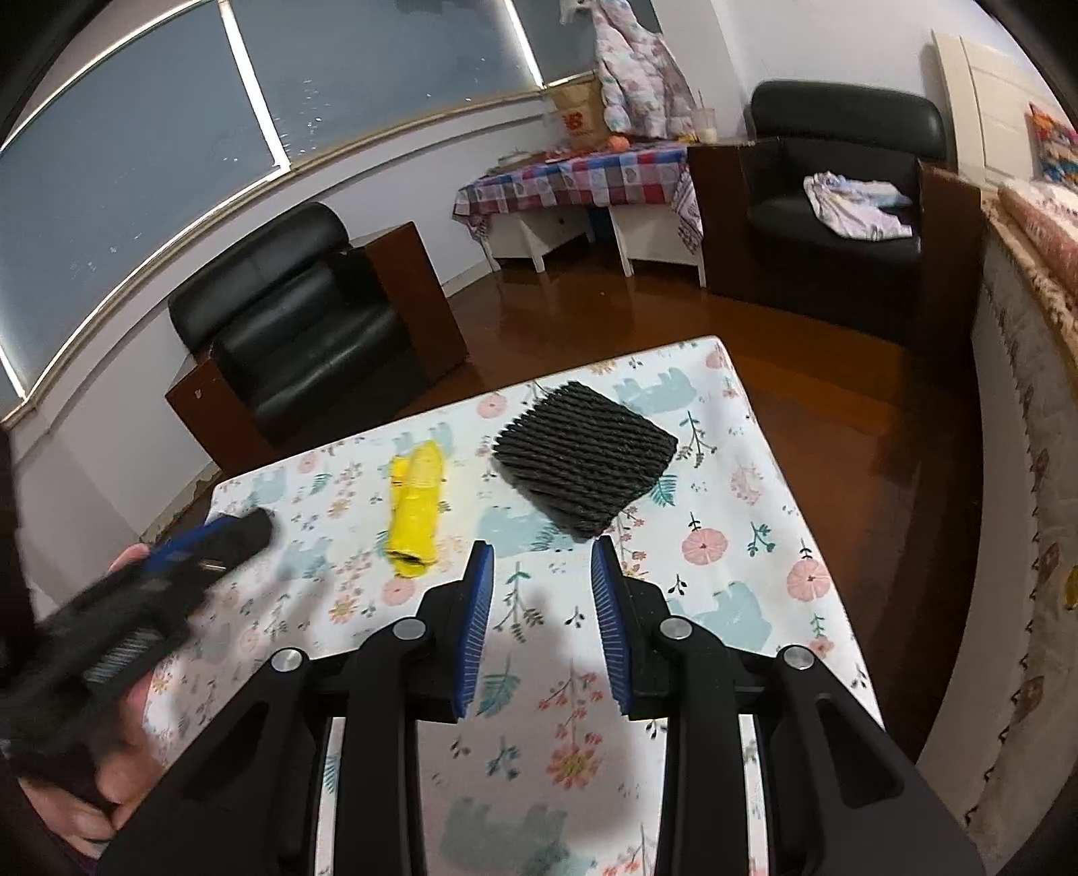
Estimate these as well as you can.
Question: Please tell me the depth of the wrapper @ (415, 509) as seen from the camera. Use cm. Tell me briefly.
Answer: The estimated depth of the wrapper @ (415, 509) from the camera is 23.6 cm.

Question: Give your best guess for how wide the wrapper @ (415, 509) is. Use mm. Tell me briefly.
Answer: For the wrapper @ (415, 509), the width is 31 mm.

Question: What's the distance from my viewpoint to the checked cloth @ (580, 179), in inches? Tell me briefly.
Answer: From where the picture was taken, the checked cloth @ (580, 179) is about 53.9 in away.

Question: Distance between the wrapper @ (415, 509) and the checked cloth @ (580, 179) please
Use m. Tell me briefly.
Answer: The vector from the wrapper @ (415, 509) to the checked cloth @ (580, 179) has a length of 1.572 m.

